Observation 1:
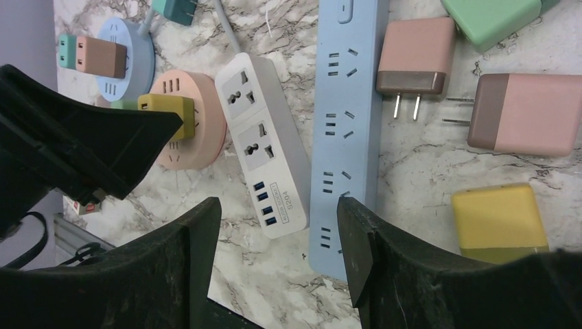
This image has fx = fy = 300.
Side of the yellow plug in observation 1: right.
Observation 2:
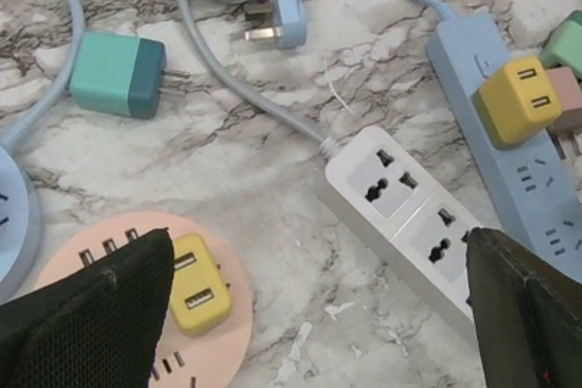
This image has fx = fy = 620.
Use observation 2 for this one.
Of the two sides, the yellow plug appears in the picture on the right.
